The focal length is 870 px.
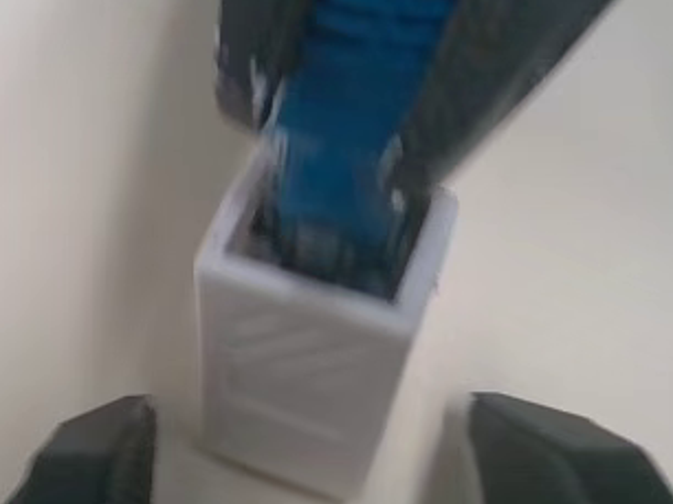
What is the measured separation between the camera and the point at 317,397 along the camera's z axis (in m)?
0.085

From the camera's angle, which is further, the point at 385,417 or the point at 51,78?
the point at 51,78

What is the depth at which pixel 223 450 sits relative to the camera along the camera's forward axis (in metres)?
0.097

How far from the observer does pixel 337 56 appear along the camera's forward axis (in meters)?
0.069

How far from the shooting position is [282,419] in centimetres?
8.9

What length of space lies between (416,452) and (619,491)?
3.2 cm

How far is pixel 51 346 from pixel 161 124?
37 mm

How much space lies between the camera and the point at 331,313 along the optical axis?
0.250ft

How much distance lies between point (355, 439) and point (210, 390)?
0.054 ft

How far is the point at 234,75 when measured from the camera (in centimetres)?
7.3

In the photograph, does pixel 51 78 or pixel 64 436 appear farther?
pixel 51 78

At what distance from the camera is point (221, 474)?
99 mm

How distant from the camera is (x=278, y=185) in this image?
7.7 cm

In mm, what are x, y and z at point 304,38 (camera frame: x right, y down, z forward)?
(-3, -16, 69)

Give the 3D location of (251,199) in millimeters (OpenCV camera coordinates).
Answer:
(-8, -5, 81)

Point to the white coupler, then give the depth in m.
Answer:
[317, 353], 0.081 m

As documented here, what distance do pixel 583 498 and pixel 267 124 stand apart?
0.137 feet

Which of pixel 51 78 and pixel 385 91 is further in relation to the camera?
pixel 51 78
